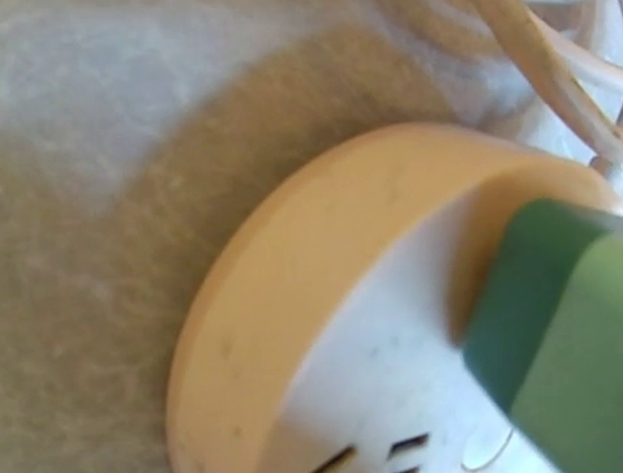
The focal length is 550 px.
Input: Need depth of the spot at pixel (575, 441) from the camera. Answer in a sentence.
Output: Its depth is about 58 mm.
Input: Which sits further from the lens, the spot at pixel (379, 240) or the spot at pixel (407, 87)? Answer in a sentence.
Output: The spot at pixel (407, 87) is farther.
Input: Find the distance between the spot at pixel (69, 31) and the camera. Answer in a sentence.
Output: I'd estimate 59 mm.
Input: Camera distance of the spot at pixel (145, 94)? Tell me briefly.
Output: Approximately 67 mm.
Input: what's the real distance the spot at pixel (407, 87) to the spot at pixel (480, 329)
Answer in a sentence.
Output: I'd say 43 mm.
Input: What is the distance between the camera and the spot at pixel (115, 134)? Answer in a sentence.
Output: The camera is 66 mm from the spot at pixel (115, 134).
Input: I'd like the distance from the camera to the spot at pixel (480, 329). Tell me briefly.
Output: Maybe 77 mm.
